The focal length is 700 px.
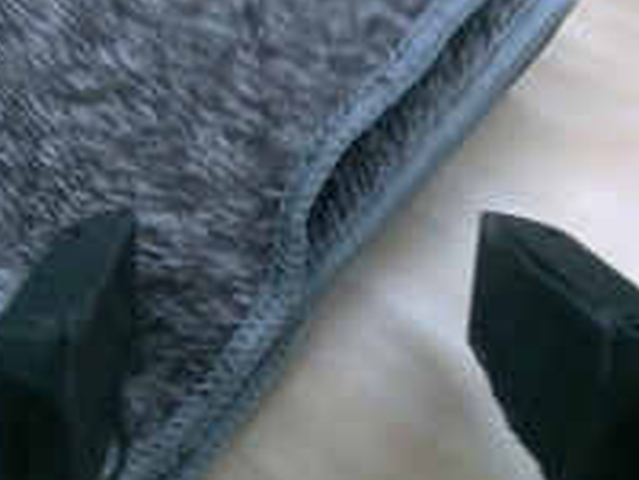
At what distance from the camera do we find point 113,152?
0.112 m

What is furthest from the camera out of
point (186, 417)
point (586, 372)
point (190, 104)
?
point (190, 104)

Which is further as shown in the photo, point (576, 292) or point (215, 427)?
point (215, 427)

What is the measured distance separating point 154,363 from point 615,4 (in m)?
0.127

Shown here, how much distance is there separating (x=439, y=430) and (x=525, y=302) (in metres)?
0.042

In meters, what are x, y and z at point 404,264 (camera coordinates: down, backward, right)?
(0.004, -0.128, 0.015)

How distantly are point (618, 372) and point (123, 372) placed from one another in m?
0.052

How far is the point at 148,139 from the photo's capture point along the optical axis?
112 mm

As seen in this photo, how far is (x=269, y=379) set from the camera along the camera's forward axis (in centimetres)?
11.1

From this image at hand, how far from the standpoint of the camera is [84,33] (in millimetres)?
118

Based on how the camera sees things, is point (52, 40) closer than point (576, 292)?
No

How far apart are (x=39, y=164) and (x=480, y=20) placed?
0.249 ft

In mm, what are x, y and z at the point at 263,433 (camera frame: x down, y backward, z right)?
(31, -113, -9)

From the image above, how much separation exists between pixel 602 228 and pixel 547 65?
38 mm

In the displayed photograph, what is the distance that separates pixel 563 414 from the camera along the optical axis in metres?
0.075

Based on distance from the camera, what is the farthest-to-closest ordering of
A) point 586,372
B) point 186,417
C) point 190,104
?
point 190,104 > point 186,417 > point 586,372

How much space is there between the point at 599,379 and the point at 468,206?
0.068 m

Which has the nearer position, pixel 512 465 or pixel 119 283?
pixel 119 283

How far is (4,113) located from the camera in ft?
0.367

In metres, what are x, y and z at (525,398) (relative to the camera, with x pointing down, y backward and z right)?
(0.018, -0.083, 0.023)

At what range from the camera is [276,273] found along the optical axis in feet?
0.344

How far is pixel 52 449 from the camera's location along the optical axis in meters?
0.065

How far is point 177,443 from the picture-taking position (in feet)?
0.309
